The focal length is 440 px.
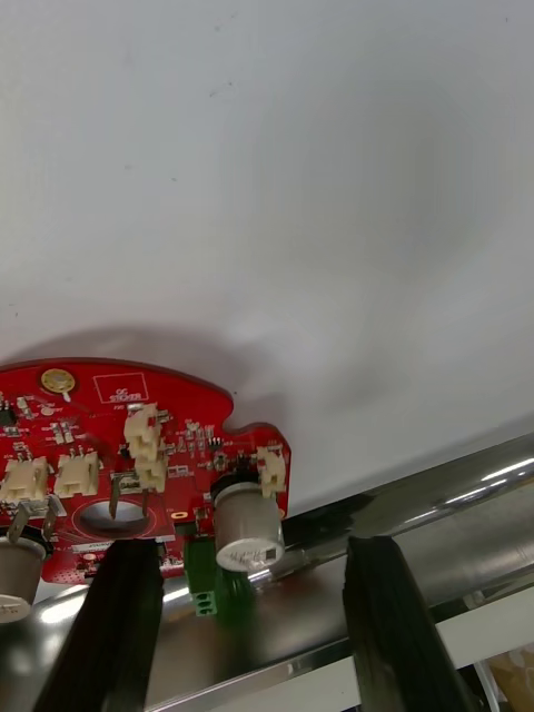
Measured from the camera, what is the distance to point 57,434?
92 mm

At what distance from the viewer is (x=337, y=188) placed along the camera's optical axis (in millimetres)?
92

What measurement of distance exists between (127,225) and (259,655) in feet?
0.39

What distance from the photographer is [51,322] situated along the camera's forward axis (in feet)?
0.31

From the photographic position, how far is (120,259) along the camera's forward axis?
91 millimetres

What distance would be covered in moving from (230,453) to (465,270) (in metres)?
0.07

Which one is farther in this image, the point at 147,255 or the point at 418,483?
the point at 418,483

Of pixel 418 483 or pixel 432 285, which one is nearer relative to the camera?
pixel 432 285

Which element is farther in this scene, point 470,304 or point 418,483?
point 418,483

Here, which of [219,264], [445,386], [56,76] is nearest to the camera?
[56,76]

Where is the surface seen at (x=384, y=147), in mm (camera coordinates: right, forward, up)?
(26, 90, 41)

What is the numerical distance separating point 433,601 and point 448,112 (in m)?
0.12

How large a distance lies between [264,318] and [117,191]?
4.1cm

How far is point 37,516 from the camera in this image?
10.7cm

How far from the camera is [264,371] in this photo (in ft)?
0.36

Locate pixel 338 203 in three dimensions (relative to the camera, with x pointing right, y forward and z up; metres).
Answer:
(0.018, 0.093, 0.030)

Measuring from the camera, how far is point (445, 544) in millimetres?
130

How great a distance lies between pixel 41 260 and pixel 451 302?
9.5cm

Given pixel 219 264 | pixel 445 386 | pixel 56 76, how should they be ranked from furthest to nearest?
pixel 445 386, pixel 219 264, pixel 56 76

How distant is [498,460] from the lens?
0.14 meters

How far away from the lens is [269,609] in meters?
0.13

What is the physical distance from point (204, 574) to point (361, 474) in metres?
0.05

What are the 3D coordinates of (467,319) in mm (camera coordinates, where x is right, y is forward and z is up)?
(55, 113, 7)
